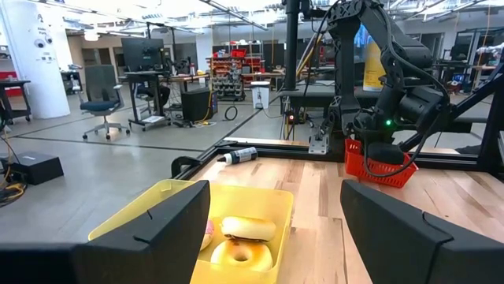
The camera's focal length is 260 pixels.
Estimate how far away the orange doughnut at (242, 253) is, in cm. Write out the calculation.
Actual span ≈ 8.1 cm
Opposite edges: (213, 251), (272, 258)
Span in the image = √((272 - 213)² + (258 - 251)²) = 59 px
Depth = focal length · actual span / span in the image = 260 · 8.1 / 59 = 35.7 cm
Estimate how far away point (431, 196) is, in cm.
52.6
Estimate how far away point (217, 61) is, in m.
5.332
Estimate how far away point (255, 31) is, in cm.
531.9
